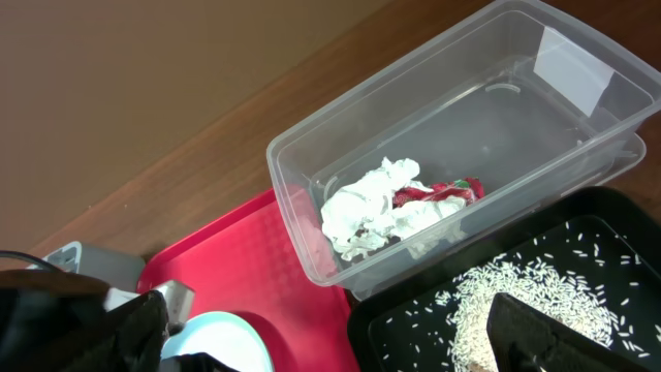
[INFO] range to the black tray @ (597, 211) from gripper tips (m): 0.328
